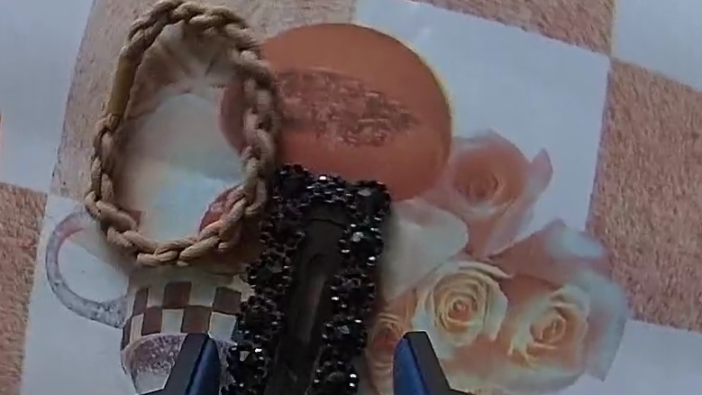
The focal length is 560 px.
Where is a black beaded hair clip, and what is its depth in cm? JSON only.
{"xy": [299, 337], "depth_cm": 12.1}
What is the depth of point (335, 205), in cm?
12.1
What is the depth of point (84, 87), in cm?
13.0
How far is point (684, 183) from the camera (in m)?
0.12
